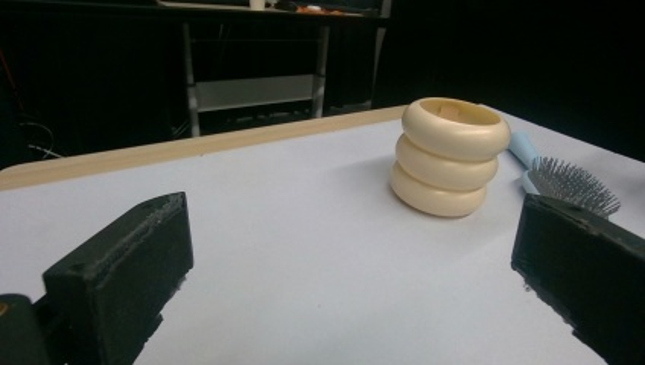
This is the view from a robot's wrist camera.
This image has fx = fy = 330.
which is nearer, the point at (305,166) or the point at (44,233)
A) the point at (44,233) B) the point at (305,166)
A
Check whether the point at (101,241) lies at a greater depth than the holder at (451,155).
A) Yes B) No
B
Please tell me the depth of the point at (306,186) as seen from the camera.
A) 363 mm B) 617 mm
A
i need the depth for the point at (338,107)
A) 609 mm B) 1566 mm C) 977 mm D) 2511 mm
D
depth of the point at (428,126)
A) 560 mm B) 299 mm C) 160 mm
B
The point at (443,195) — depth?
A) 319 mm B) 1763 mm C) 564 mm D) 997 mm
A
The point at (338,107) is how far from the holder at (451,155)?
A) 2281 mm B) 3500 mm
A
